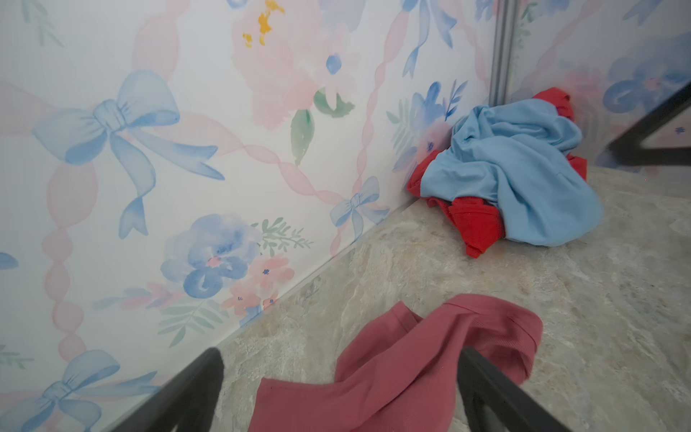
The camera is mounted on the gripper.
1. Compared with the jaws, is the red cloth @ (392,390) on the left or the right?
right
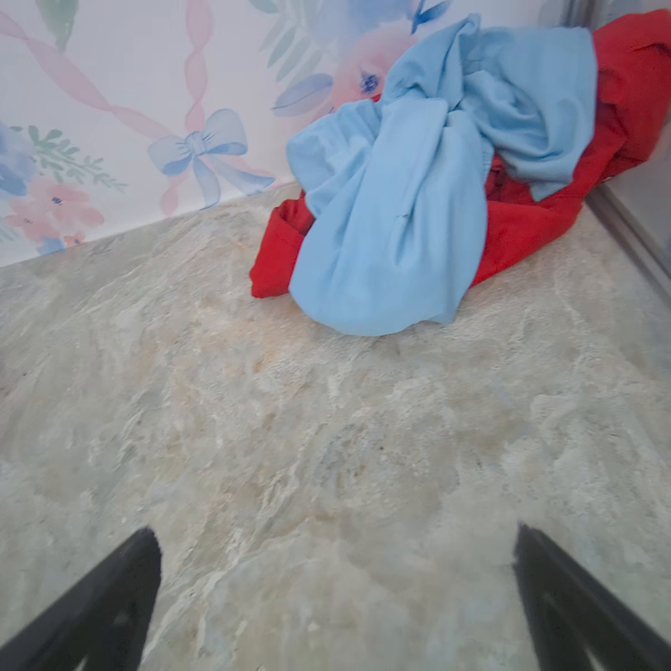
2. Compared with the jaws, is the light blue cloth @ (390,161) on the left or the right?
right
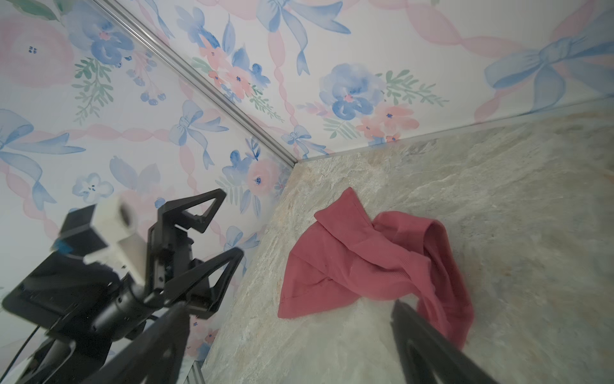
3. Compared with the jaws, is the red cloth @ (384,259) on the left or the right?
right
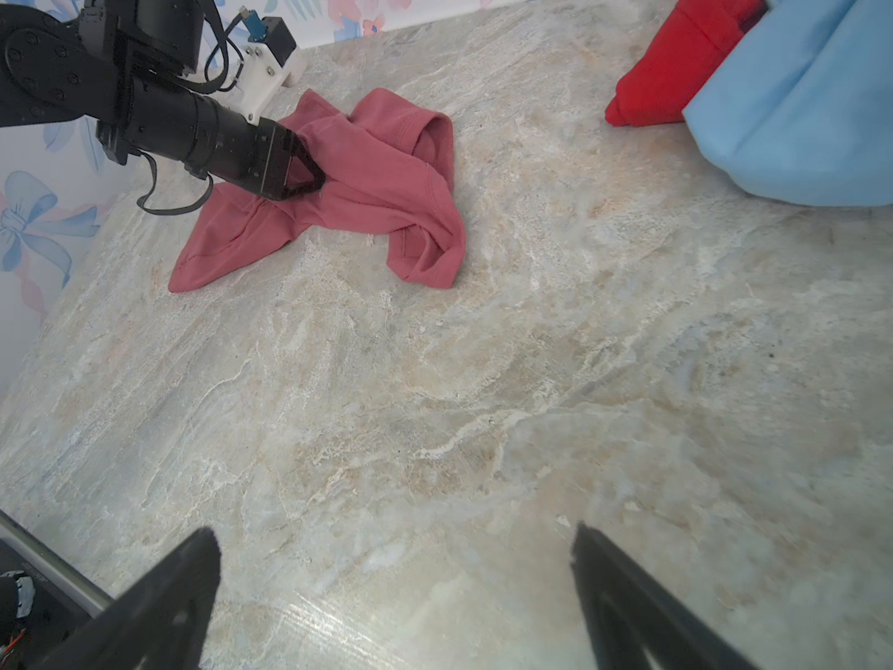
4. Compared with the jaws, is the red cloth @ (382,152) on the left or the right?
left
